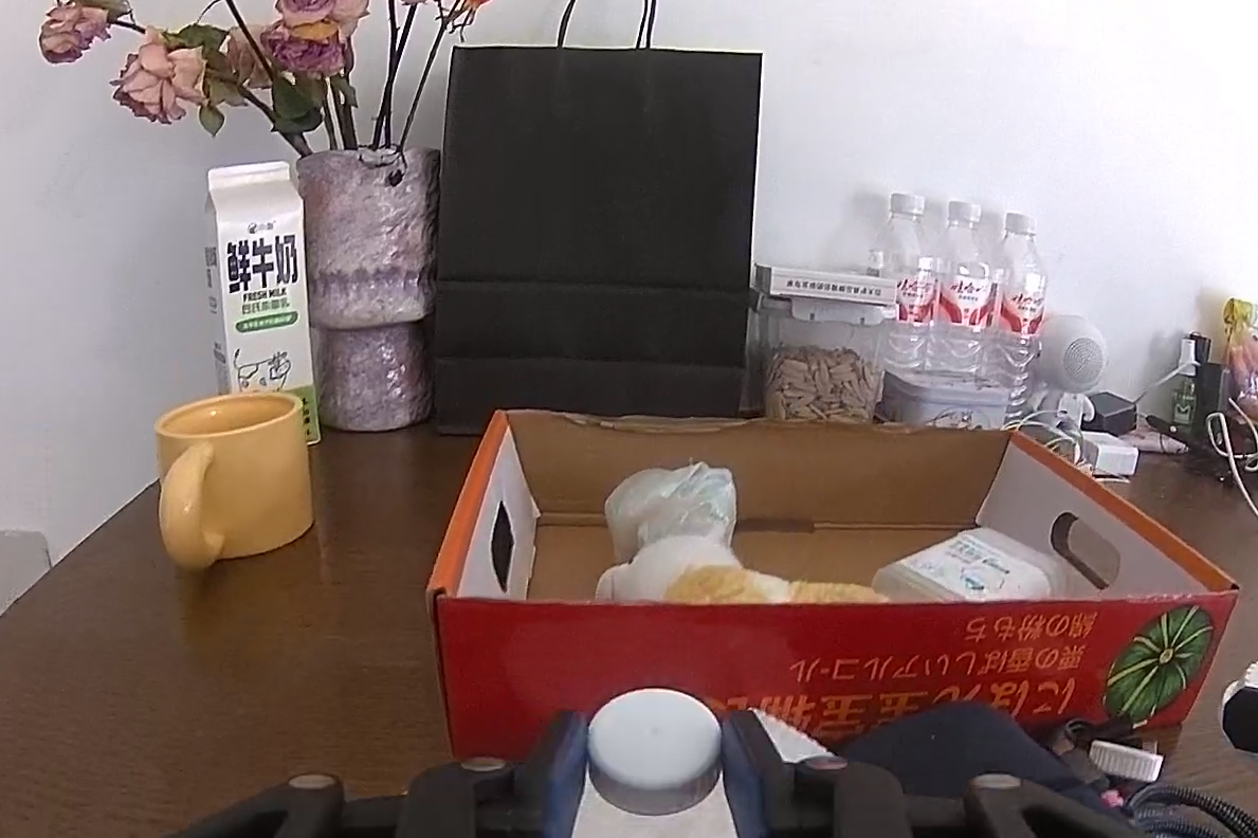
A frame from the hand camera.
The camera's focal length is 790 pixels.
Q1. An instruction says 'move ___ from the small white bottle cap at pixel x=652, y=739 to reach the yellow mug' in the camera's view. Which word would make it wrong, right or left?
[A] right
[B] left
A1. [A] right

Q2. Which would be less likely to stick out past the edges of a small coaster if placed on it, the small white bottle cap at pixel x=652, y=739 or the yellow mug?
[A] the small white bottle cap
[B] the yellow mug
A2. [A] the small white bottle cap

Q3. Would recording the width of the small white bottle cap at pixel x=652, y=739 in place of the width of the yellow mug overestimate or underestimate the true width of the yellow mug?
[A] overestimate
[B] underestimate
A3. [B] underestimate

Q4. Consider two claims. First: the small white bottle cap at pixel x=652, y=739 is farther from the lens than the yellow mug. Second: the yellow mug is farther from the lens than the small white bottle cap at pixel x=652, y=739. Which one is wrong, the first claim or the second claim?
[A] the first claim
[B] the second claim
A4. [A] the first claim

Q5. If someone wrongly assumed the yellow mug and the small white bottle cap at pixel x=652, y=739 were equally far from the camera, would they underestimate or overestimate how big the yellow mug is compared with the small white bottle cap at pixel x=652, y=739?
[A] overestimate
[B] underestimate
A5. [B] underestimate

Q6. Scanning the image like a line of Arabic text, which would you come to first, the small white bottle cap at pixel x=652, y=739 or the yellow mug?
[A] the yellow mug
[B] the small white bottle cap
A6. [B] the small white bottle cap

